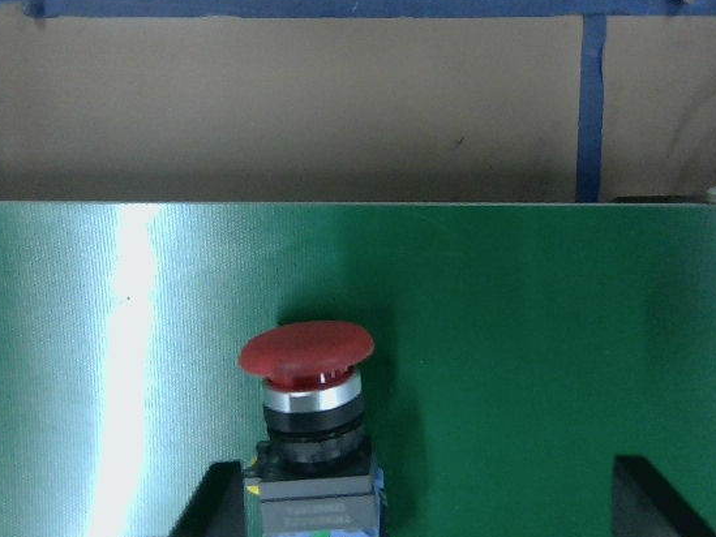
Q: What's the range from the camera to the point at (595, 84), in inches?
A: 9.9
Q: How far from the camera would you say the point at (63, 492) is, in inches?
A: 8.1
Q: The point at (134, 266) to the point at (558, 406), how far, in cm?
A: 14.4
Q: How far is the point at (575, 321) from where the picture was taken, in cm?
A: 19.4
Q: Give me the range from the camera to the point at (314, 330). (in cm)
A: 19.0
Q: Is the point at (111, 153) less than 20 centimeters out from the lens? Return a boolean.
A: False
